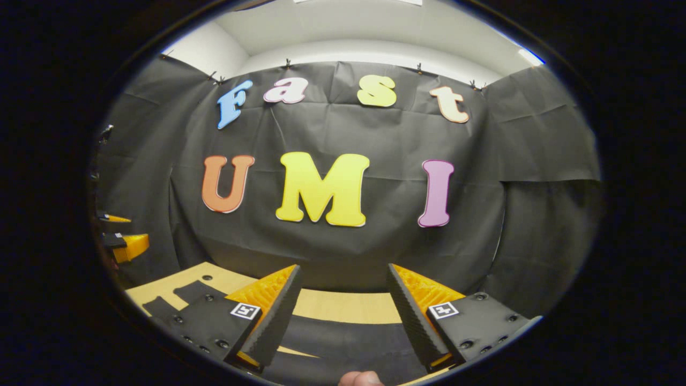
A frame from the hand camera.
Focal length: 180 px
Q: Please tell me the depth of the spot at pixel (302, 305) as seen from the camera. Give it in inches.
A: 19.5 in
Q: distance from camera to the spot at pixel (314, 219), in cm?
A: 67.0 cm
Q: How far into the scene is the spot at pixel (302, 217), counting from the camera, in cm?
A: 67.4 cm
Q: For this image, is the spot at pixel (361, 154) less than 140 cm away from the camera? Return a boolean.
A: true
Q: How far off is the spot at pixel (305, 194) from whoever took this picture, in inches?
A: 26.8 in
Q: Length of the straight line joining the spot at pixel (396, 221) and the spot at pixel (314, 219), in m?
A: 0.331 m
